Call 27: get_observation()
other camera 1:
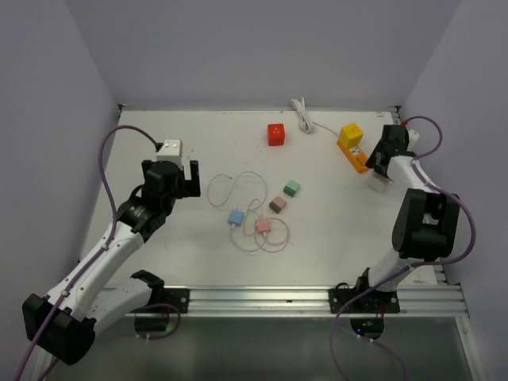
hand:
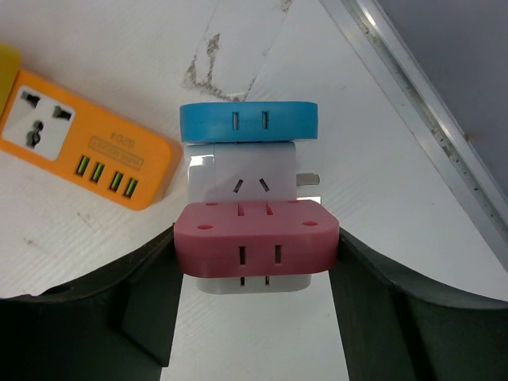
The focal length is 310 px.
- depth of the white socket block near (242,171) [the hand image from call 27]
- Around 153 mm
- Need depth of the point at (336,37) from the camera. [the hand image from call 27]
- Around 215 mm
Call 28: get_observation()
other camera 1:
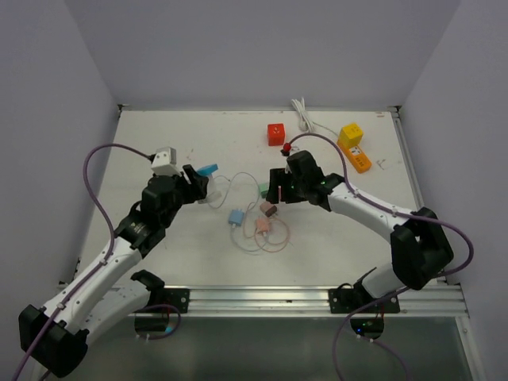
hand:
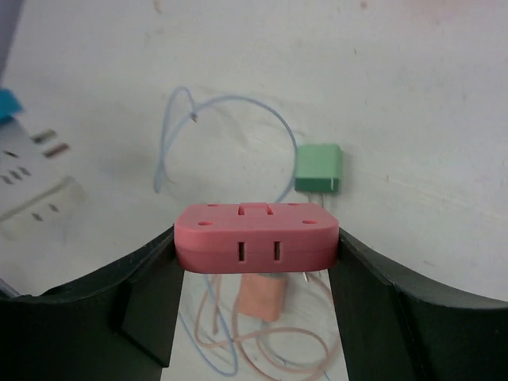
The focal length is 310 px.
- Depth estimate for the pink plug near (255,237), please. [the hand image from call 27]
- Around 113 mm
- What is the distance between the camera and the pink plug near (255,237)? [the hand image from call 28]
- Around 108 mm
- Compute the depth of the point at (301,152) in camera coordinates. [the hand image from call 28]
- Around 293 mm
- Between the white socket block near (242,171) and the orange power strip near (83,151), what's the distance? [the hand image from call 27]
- Around 104 mm
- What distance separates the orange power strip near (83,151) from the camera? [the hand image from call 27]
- Around 186 mm
